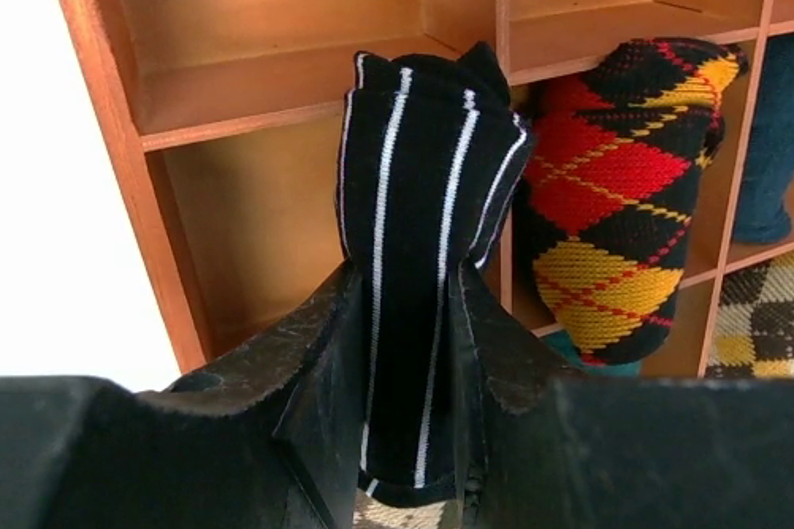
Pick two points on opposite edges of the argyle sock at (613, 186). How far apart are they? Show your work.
Real size ≈ 8.5 cm
Opposite edges: (570, 333), (656, 40)
Apparent size = √((656 - 570)² + (333 - 40)²) = 305 px
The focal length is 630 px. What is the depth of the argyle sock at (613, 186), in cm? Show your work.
Distance = focal length × real size / apparent size = 630 × 8.5 / 305 = 17.6 cm
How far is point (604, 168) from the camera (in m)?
0.166
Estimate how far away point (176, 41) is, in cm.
16.0
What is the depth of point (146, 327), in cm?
19.4
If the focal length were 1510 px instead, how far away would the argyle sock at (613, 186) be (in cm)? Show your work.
Distance = focal length × real size / apparent size = 1510 × 8.5 / 305 = 42.1 cm
